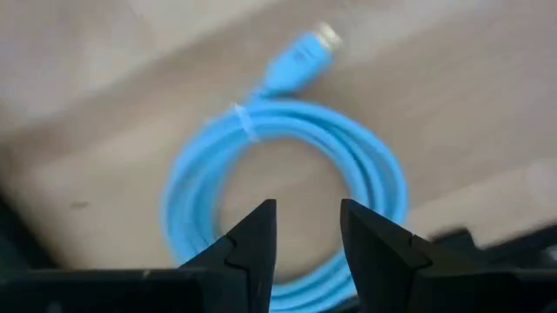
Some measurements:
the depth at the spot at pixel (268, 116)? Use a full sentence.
In this image, the depth of the spot at pixel (268, 116) is roughly 15.3 centimeters.
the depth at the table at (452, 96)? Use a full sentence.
In this image, the depth of the table at (452, 96) is roughly 15.7 centimeters.
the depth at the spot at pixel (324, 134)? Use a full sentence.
In this image, the depth of the spot at pixel (324, 134) is roughly 15.6 centimeters.
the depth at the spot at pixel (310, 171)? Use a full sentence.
In this image, the depth of the spot at pixel (310, 171) is roughly 17.2 centimeters.
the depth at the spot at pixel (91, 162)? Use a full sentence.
In this image, the depth of the spot at pixel (91, 162) is roughly 17.6 centimeters.
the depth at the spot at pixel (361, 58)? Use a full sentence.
In this image, the depth of the spot at pixel (361, 58) is roughly 15.3 centimeters.
